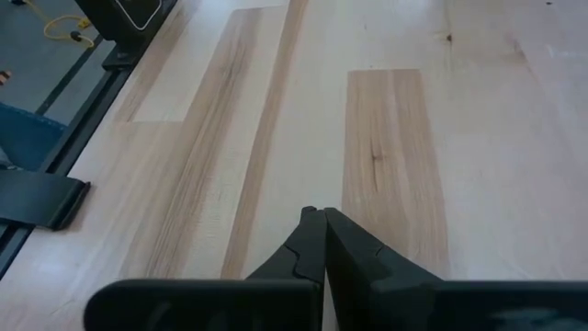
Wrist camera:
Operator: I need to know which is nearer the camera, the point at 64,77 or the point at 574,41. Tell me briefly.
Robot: Should be the point at 574,41.
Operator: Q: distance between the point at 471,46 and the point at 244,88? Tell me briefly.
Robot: Around 0.127 m, point to point.
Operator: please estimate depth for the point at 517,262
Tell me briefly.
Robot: 0.099 m.
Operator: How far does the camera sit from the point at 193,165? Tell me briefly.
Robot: The camera is 0.143 m from the point at 193,165.
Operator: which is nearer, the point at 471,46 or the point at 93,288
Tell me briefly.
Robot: the point at 93,288
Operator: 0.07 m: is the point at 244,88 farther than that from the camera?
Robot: yes
